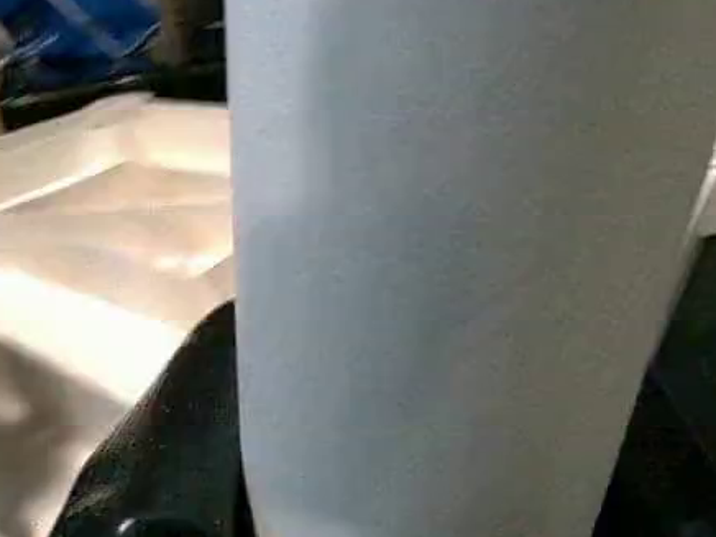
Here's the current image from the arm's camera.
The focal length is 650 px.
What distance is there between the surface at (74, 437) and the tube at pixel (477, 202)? 0.23 metres
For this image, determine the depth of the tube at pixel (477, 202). 0.05 metres
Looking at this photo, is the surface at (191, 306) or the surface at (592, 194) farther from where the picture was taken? the surface at (191, 306)
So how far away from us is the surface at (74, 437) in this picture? 0.24 metres
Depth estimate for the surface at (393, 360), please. 0.06 metres
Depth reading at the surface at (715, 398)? 0.24 metres
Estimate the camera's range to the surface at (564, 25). 0.04 metres
